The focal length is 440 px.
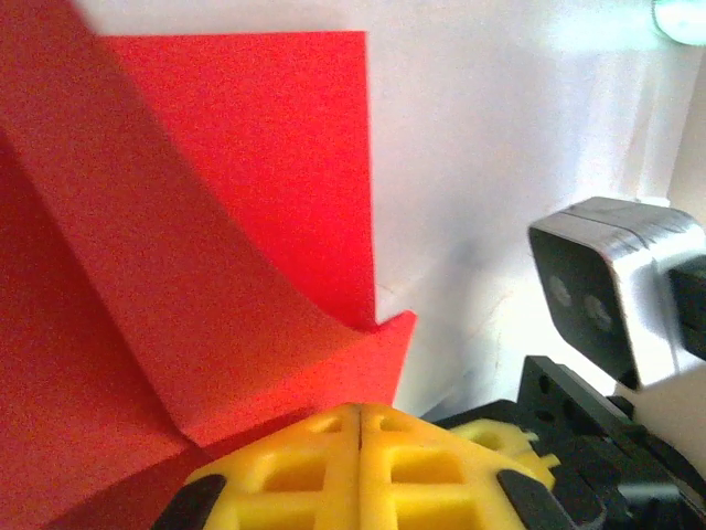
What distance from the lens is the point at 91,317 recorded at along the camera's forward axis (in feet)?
0.202

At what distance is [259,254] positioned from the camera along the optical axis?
8.1 centimetres

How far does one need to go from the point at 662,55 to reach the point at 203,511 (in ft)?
1.326

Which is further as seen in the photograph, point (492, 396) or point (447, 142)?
point (492, 396)

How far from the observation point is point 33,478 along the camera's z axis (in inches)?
2.44

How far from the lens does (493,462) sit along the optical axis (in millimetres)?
67

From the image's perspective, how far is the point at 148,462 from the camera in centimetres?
7.2

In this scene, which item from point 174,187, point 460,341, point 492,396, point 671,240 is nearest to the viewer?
point 174,187

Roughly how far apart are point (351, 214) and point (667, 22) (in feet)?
0.987

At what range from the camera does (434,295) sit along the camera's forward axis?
0.141 metres

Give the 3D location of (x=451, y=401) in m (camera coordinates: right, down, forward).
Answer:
(0.039, 0.054, 0.172)

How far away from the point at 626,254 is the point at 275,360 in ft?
0.269

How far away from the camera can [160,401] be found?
70mm

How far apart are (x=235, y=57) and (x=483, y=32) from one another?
0.088 m

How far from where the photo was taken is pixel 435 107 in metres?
0.118

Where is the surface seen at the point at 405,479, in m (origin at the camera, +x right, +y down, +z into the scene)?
(0.009, 0.036, 0.073)

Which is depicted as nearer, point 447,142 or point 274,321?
point 274,321

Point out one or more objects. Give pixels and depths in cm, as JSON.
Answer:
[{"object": "sheet", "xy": [222, 221], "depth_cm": 7.3}]
